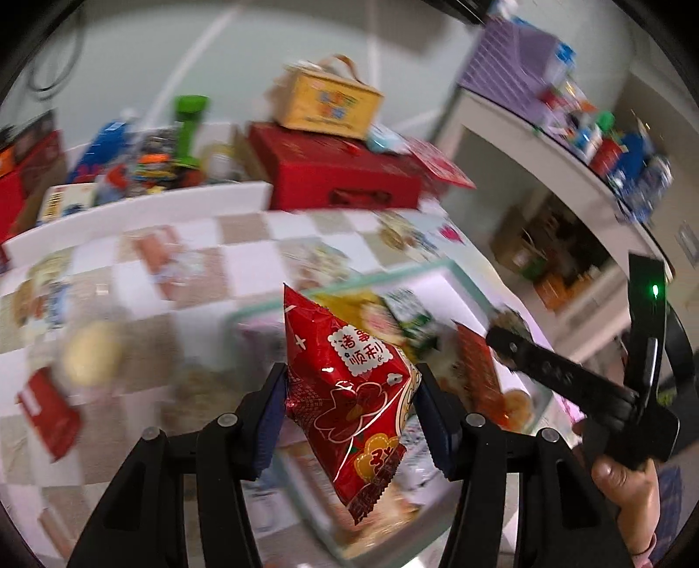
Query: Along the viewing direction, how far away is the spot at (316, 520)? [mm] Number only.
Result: 141
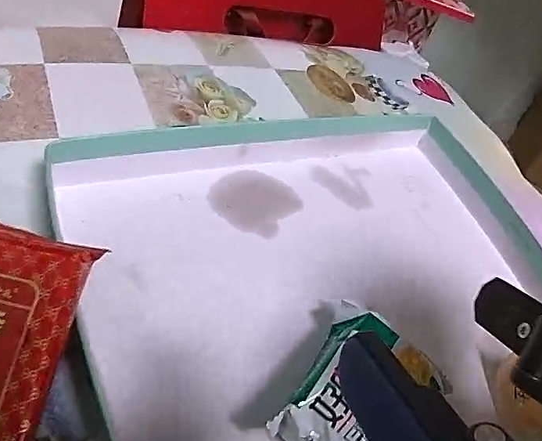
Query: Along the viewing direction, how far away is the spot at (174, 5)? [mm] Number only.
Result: 422
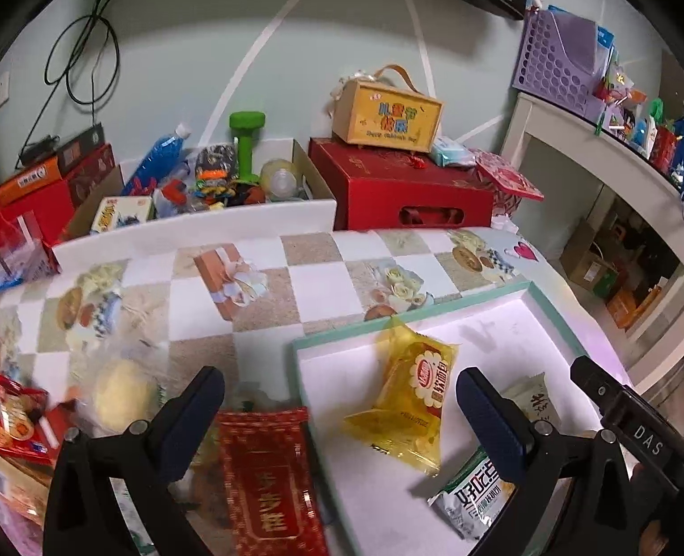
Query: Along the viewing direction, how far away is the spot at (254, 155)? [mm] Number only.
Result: 532
